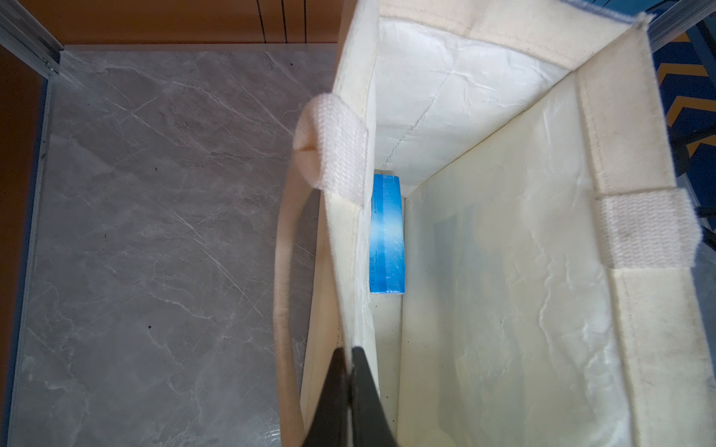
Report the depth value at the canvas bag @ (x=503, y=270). 209 mm.
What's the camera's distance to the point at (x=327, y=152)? 91 mm.
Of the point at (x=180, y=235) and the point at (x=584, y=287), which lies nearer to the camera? The point at (x=584, y=287).
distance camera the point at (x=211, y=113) 392 mm.
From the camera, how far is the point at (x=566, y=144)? 158 mm.
